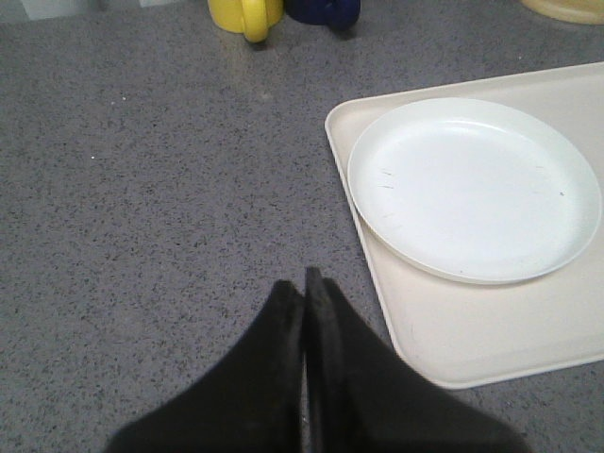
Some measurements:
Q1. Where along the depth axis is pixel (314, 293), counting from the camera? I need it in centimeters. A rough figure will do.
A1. 11

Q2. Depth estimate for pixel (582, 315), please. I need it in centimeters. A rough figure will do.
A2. 30

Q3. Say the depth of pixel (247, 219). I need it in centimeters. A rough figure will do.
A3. 36

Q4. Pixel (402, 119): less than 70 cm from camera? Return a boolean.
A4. True

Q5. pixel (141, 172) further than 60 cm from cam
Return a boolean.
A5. False

